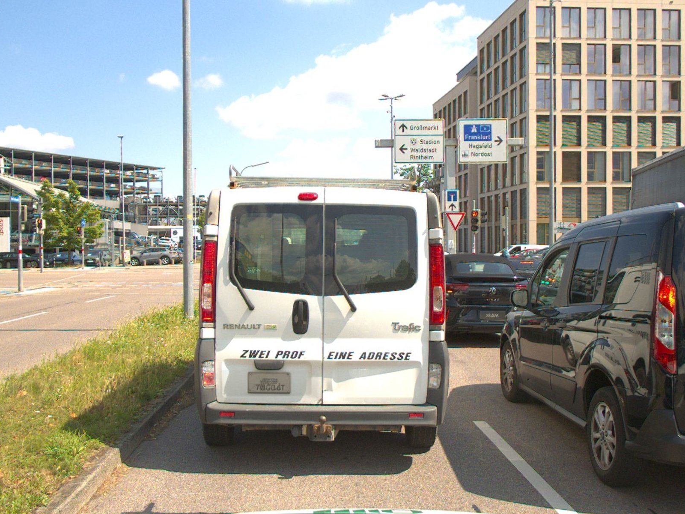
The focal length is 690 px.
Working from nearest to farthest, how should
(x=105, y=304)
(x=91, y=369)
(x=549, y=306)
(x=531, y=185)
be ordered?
(x=549, y=306), (x=91, y=369), (x=105, y=304), (x=531, y=185)

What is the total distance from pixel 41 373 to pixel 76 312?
10.7 meters

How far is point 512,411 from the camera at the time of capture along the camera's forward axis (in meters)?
6.87

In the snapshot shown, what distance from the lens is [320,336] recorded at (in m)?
4.85

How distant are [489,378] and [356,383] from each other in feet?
13.9

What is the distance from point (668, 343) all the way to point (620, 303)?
65 cm

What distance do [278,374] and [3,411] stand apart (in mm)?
2638

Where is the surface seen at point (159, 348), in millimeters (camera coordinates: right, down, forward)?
(-2326, 1103, 8748)

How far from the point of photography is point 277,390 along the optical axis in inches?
193

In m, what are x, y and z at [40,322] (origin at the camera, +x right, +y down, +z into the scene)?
(-6.70, 1.39, 15.26)

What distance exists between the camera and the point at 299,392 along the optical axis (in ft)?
15.8

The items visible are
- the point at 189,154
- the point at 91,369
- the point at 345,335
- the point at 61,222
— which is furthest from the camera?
the point at 61,222

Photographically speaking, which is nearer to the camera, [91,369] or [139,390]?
[139,390]

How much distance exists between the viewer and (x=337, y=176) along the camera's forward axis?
195 inches

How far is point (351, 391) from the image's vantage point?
4859 mm

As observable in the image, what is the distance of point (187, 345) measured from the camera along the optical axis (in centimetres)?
946

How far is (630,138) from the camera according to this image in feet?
237

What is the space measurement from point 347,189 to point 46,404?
137 inches

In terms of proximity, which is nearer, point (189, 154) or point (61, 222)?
point (189, 154)

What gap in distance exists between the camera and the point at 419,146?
28.6 m

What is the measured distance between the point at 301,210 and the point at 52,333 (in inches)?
389

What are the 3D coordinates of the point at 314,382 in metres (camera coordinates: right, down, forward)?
(-0.19, 0.84, 4.84)

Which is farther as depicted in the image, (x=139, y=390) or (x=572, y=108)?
(x=572, y=108)
